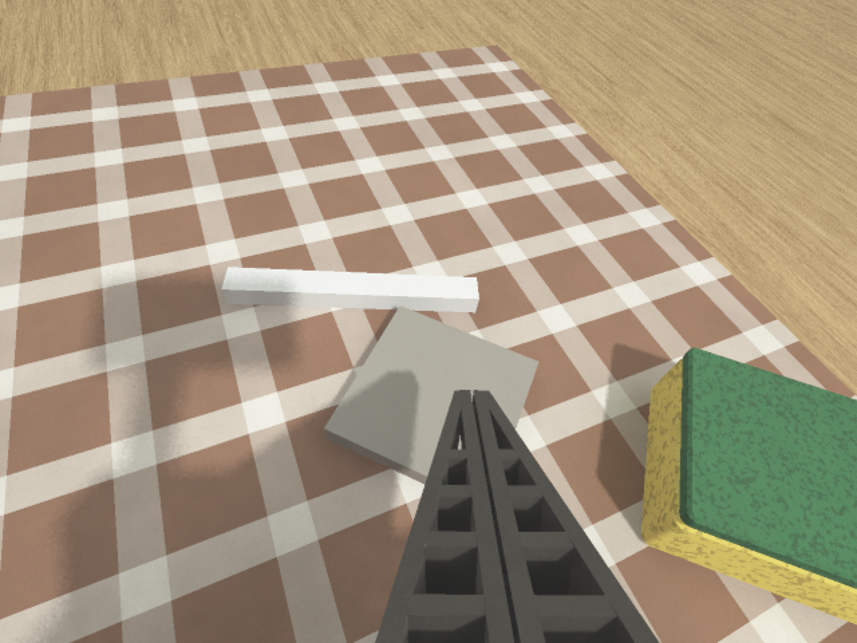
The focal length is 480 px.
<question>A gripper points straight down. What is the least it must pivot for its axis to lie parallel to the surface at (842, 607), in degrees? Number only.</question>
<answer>0</answer>
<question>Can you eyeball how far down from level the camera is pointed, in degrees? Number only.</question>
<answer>53</answer>
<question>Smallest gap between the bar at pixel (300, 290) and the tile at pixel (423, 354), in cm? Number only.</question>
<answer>0.4</answer>
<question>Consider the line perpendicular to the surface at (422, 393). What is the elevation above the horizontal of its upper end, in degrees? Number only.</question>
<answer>90</answer>
